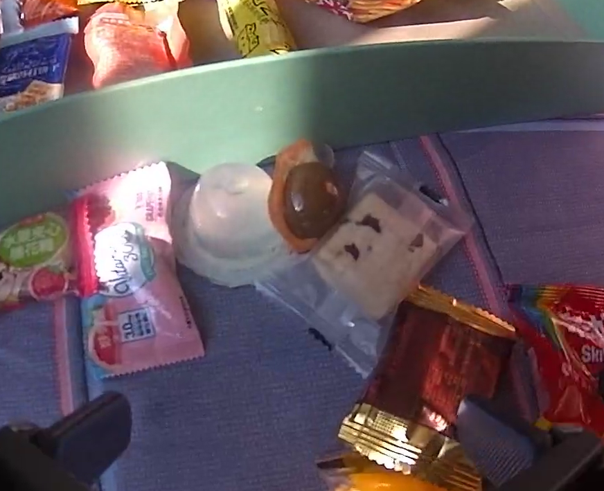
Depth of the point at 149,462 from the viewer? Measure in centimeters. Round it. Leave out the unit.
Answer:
15
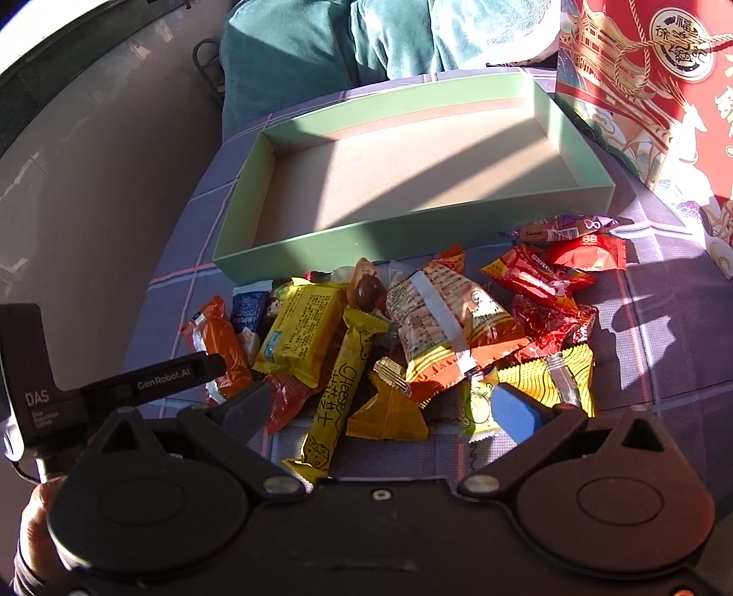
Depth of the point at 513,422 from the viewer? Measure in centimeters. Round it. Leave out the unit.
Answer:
10
